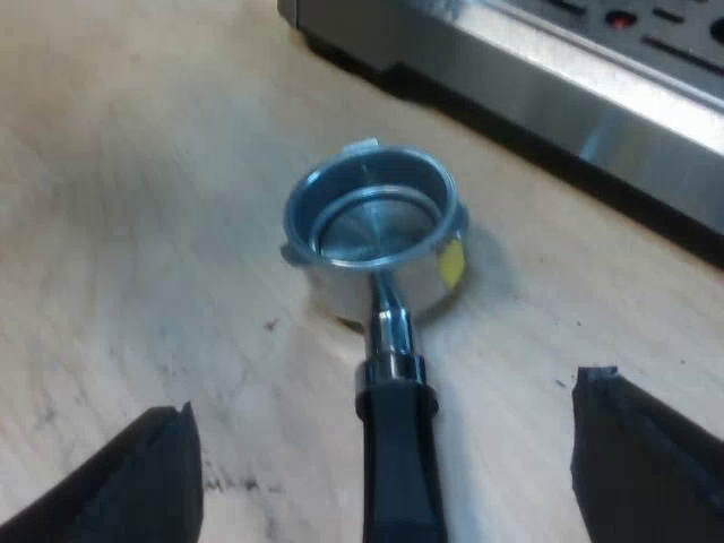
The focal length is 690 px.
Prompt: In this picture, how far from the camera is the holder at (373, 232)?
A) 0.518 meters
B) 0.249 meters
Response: B) 0.249 meters

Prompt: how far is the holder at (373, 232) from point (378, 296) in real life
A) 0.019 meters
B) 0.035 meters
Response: B) 0.035 meters

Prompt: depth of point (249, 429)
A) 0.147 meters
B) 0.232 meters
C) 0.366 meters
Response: B) 0.232 meters

